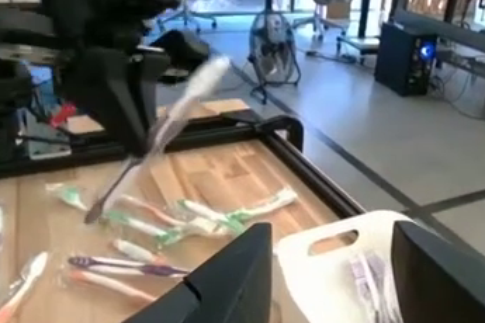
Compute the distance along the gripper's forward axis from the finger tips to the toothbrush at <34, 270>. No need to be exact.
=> 28 centimeters
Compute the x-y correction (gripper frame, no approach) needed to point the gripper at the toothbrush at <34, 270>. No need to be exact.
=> left 27 centimeters, down 19 centimeters
